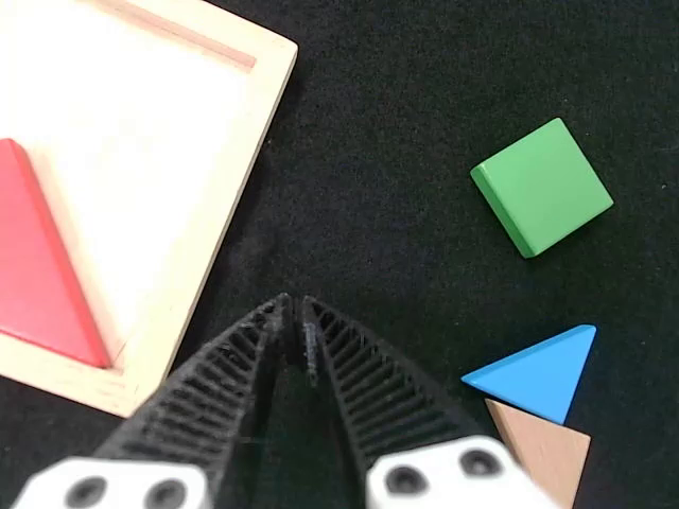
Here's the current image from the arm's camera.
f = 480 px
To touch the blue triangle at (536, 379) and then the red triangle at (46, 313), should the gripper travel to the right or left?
left
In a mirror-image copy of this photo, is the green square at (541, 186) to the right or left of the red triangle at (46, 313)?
left
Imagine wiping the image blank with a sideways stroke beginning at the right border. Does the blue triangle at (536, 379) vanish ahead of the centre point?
yes
